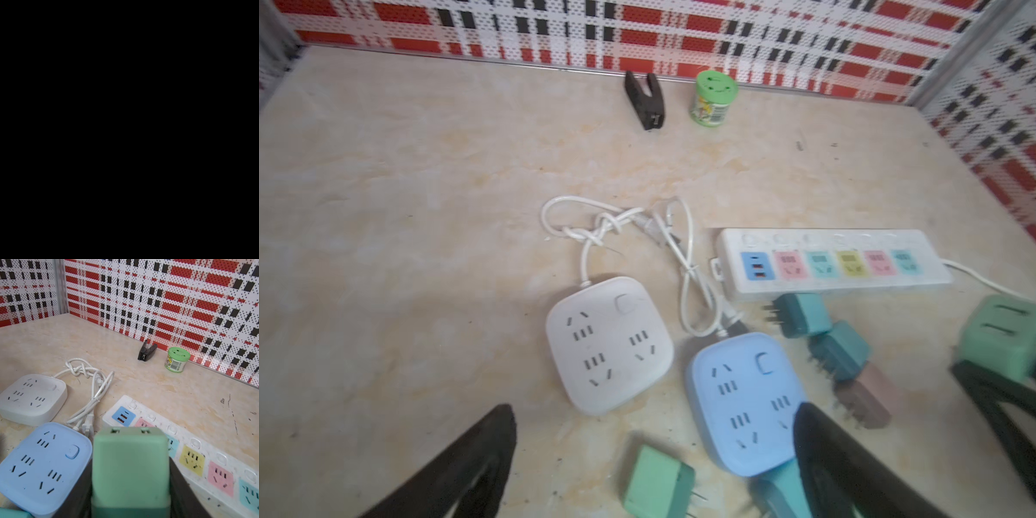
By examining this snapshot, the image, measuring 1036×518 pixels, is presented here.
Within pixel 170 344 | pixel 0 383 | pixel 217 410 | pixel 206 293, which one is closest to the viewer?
pixel 0 383

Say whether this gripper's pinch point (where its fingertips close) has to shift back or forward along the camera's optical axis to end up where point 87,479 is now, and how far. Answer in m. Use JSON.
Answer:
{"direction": "back", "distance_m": 0.019}

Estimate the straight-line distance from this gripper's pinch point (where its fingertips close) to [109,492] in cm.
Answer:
2.5

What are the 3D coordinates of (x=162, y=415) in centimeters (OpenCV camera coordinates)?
(7.4, 5.6, 32.5)

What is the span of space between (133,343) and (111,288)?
24.7 centimetres

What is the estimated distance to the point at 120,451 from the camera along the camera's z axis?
0.240 feet

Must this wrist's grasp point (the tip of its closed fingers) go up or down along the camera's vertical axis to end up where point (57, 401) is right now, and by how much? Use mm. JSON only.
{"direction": "up", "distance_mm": 25}

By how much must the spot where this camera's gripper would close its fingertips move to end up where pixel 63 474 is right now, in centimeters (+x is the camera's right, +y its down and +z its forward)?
(-8.0, 5.3, 8.8)

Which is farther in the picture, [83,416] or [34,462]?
[83,416]

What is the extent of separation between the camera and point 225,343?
1.695 ft

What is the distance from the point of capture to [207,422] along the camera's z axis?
331 millimetres

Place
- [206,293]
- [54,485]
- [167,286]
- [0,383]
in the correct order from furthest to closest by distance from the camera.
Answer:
[167,286]
[206,293]
[0,383]
[54,485]

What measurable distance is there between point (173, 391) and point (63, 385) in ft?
0.89

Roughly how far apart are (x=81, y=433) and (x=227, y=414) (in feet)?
1.13

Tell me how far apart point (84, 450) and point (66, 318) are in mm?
627

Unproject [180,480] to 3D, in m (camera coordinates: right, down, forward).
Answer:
(0.026, 0.044, 0.075)

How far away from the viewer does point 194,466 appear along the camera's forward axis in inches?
8.64

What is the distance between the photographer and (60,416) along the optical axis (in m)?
0.28

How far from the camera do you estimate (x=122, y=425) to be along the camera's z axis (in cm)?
24.8

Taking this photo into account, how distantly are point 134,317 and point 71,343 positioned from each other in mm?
294

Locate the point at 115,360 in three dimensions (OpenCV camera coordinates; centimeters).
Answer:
(-4.4, -8.6, 46.3)

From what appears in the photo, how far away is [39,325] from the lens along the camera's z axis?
557mm

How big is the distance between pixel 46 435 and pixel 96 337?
427 mm

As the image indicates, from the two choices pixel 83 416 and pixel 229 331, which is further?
pixel 229 331

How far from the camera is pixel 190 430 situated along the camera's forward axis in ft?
1.01

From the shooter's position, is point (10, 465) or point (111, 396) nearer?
point (10, 465)

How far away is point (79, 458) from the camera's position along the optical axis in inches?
7.86
